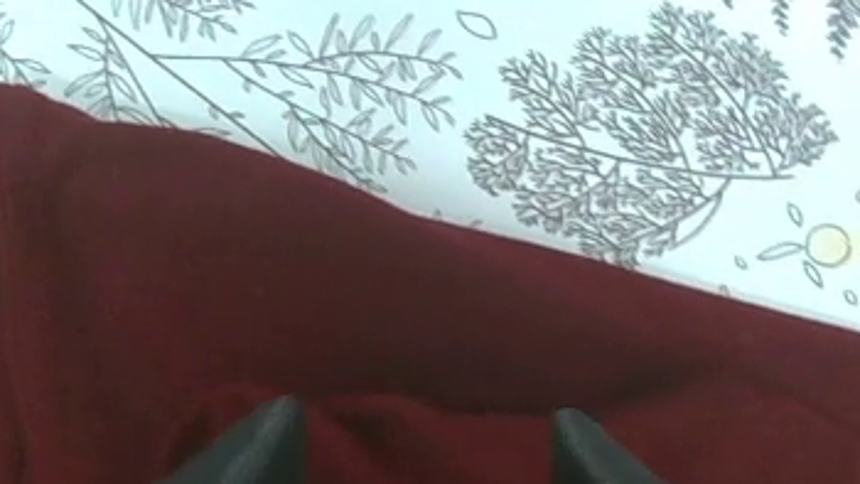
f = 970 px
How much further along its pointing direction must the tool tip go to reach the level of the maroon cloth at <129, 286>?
2.1 inches from the fingertips.
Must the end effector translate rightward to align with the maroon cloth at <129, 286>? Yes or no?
No
